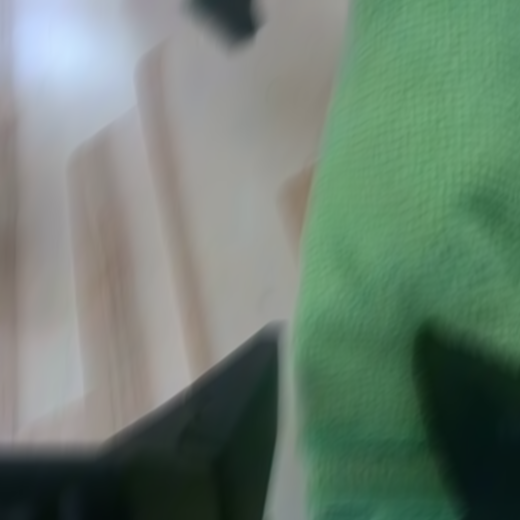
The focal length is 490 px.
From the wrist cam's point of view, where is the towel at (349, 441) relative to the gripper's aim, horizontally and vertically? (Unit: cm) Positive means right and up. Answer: [-0.1, -1.8]
